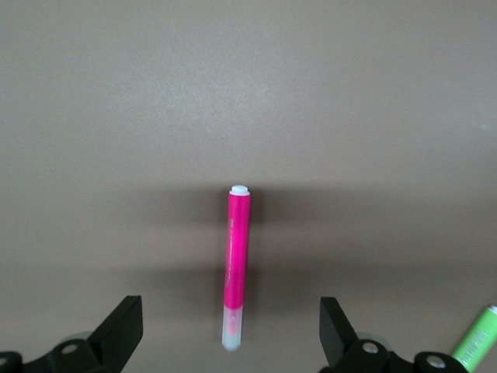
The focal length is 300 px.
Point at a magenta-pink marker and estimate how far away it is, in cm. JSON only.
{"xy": [238, 202], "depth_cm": 21.6}
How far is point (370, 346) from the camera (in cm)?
10.4
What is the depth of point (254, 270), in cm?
24.3
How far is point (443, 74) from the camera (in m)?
0.222
